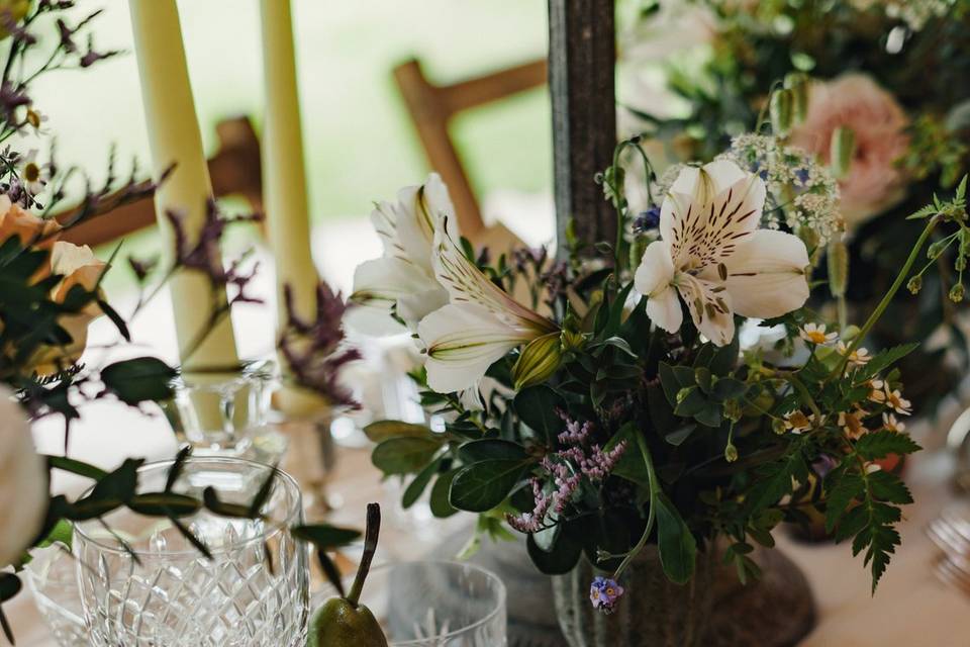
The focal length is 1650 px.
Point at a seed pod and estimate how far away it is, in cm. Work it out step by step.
Location: (838, 267)
Opposite edges: (838, 239), (838, 296)
Span in pixels = 296 - 239 = 57 px
Real span: about 2.6 cm
Depth = focal length * real span / span in pixels = 1650 * 2.6 / 57 = 75.3 cm
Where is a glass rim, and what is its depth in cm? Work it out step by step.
Location: (216, 551)
Opposite edges: (75, 531), (301, 492)
Span in pixels = sqrt((301 - 75)^2 + (531 - 492)^2) = 229 px
Real span: about 9.1 cm
Depth = focal length * real span / span in pixels = 1650 * 9.1 / 229 = 65.6 cm
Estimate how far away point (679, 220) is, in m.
0.635
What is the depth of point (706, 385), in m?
0.648
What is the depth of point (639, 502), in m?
0.677
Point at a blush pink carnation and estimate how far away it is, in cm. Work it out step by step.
Location: (870, 142)
Opposite edges: (840, 77), (880, 210)
Span in pixels = sqrt((880 - 840)^2 + (210 - 77)^2) = 139 px
Real span: about 8.2 cm
Depth = focal length * real span / span in pixels = 1650 * 8.2 / 139 = 97.3 cm
